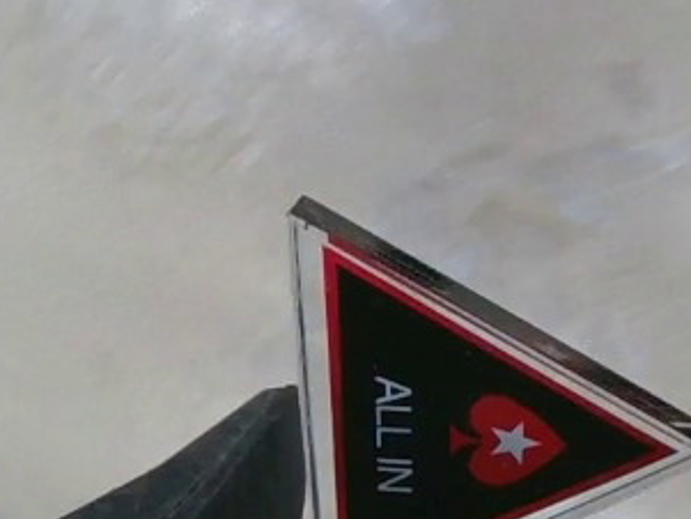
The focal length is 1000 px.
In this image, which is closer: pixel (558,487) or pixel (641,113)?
pixel (558,487)
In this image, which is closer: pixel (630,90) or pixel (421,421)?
pixel (421,421)
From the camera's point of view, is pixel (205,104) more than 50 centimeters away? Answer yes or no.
no
